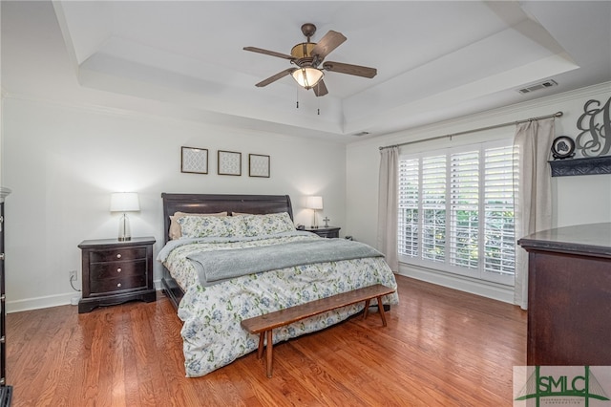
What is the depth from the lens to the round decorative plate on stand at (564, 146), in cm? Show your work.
Opposite edges: (550, 147), (575, 147)
True span across the line of sight ≈ 27.4 cm
Span in the image = 575 - 550 = 25 px
Focal length ≈ 300 px
Distance from the camera = focal length * true span / span in the image = 300 * 27.4 / 25 = 328.8 cm
